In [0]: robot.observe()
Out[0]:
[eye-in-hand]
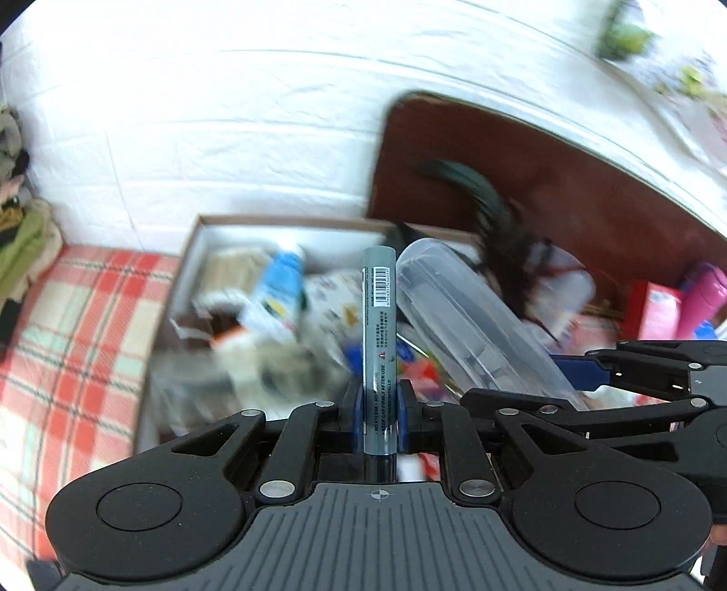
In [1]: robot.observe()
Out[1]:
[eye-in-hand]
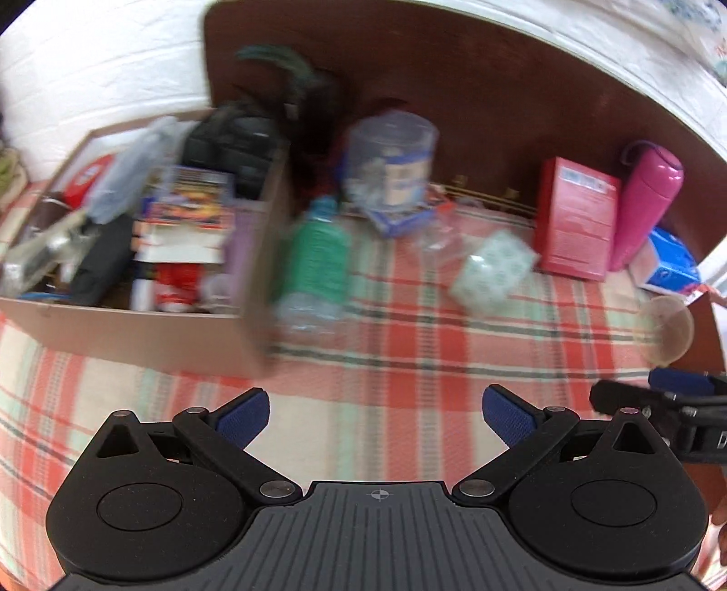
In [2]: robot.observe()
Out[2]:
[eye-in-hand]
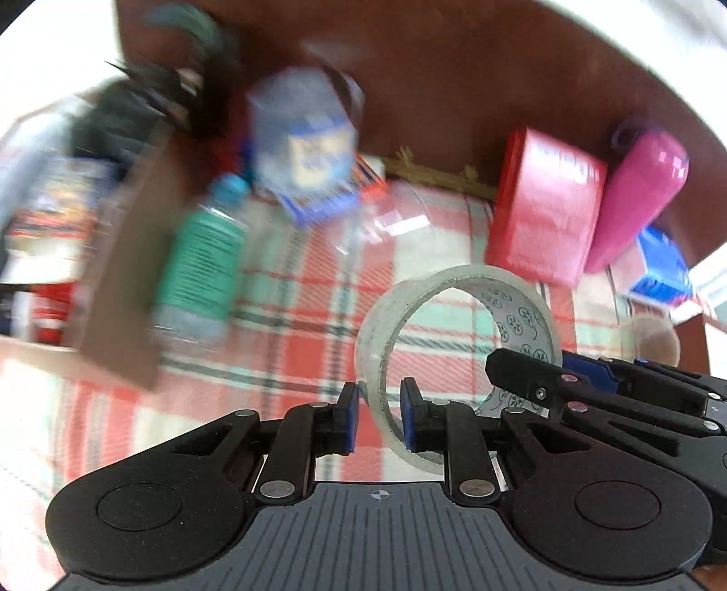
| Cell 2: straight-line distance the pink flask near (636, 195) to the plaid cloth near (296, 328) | 342 millimetres |
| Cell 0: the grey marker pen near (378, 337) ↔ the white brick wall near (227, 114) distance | 277 millimetres |
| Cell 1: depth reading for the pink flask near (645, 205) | 303 millimetres |
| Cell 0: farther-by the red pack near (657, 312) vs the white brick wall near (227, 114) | 109 millimetres |
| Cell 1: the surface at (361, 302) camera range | 333 millimetres |
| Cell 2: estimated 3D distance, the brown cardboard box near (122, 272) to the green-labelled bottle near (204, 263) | 62 millimetres |
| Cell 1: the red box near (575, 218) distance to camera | 336 millimetres |
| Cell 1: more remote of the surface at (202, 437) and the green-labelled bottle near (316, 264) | the green-labelled bottle near (316, 264) |
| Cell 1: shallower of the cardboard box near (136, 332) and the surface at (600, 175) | the cardboard box near (136, 332) |
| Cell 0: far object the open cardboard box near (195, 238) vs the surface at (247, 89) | the open cardboard box near (195, 238) |
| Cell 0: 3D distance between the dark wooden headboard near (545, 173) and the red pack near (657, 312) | 296 millimetres |
